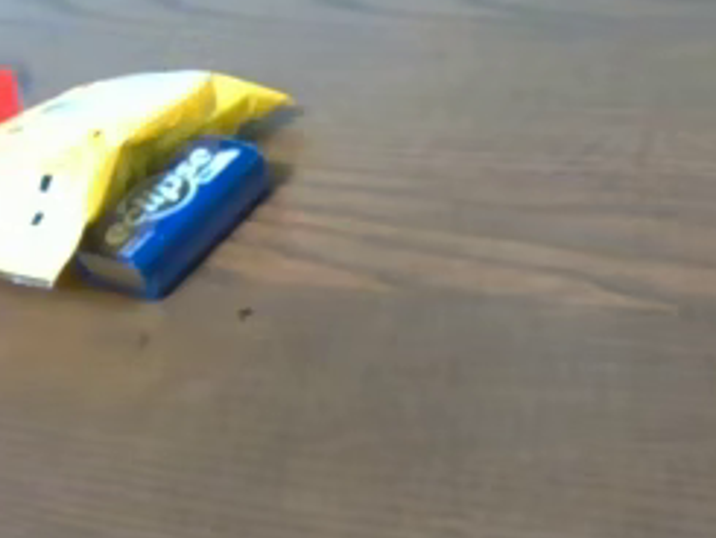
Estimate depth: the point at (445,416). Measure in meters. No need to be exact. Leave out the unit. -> 0.30
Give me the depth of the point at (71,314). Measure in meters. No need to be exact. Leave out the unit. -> 0.40
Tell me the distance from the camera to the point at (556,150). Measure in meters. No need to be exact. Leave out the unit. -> 0.40
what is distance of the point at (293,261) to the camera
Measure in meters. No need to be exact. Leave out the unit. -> 0.39
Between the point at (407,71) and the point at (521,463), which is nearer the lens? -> point at (521,463)
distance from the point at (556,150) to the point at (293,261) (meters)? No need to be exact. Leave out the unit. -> 0.12
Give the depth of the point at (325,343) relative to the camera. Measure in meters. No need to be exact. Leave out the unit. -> 0.34
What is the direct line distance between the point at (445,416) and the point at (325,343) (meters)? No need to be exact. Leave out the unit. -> 0.06
